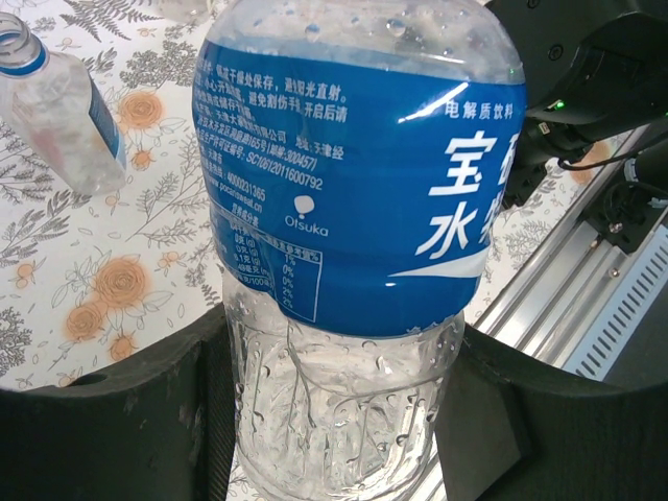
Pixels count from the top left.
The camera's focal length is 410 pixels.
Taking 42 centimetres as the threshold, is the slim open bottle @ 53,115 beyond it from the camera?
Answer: No
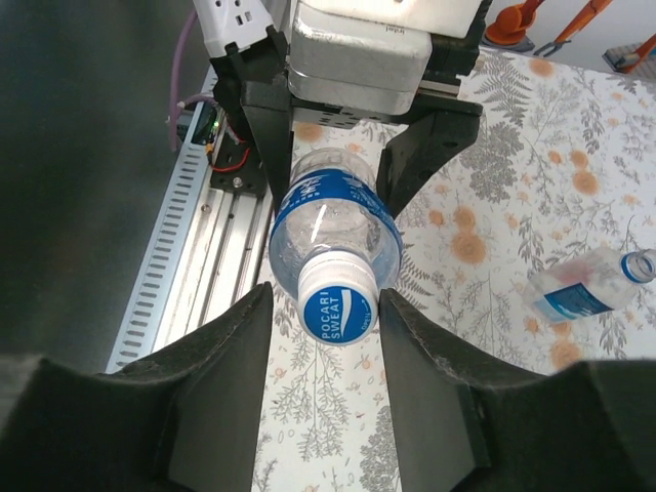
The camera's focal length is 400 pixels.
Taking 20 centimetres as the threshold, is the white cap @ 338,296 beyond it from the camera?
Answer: No
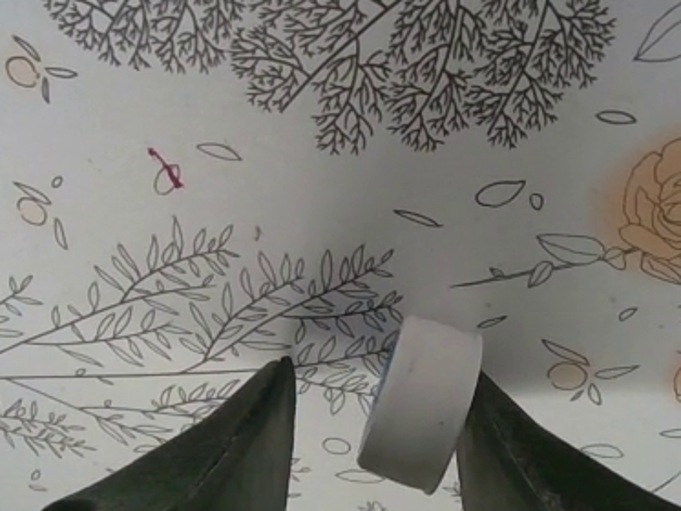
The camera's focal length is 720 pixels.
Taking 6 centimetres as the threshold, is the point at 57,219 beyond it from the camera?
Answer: Yes
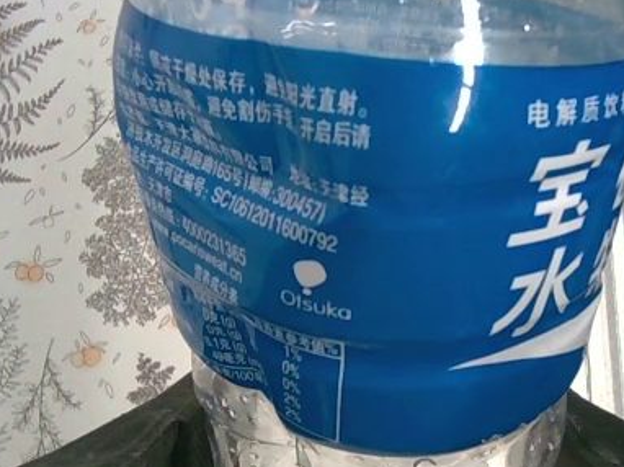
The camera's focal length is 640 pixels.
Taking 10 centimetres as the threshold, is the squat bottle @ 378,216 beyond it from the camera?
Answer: No
